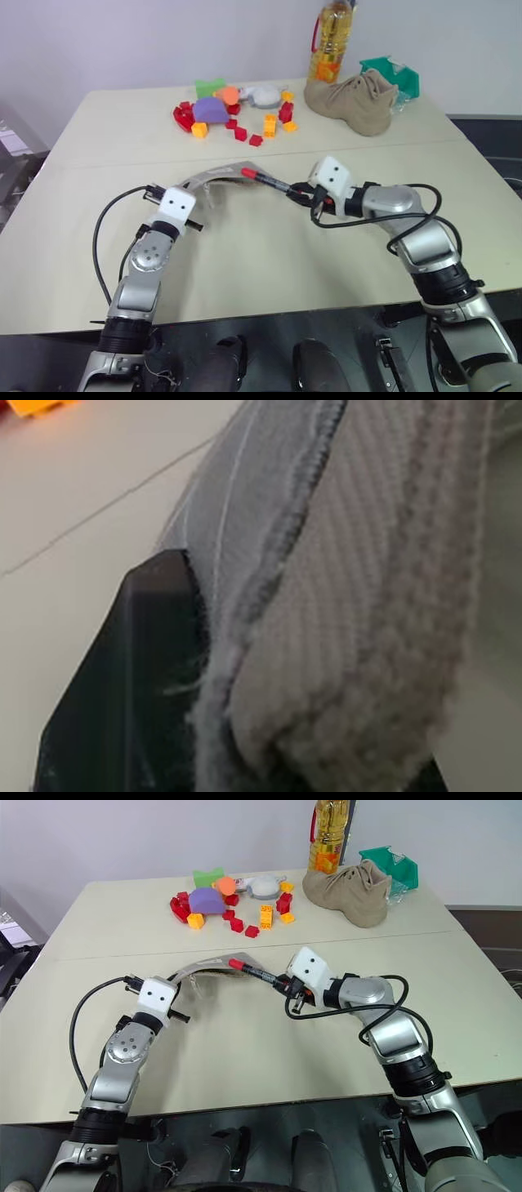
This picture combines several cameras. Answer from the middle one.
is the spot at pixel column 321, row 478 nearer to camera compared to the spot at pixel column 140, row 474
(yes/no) Yes
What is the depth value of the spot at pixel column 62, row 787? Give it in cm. Approx. 6.5 cm
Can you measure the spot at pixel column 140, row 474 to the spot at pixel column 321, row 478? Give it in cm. Approx. 20.0 cm
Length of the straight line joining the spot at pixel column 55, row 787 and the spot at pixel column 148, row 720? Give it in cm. Approx. 1.0 cm
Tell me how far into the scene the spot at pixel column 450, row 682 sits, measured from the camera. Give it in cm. Approx. 5.8 cm
